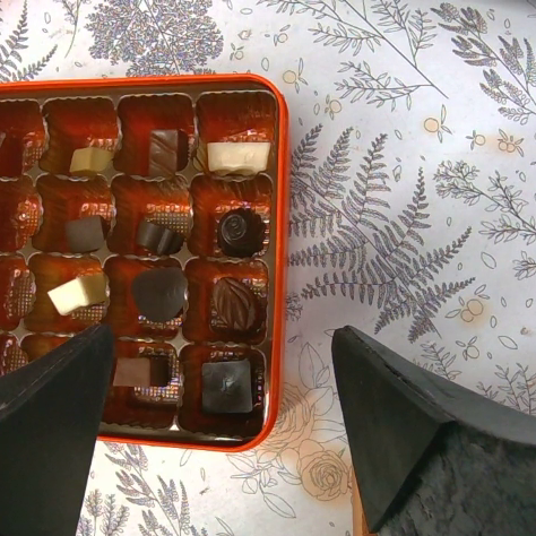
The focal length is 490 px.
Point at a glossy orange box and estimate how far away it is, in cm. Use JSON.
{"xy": [14, 197], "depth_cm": 29.7}
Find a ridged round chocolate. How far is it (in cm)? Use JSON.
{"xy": [157, 283], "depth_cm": 26.7}
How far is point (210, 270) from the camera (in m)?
0.276
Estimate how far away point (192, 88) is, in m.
0.251
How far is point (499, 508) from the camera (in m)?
0.060
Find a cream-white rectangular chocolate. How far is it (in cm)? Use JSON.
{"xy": [80, 293], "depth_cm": 26.7}
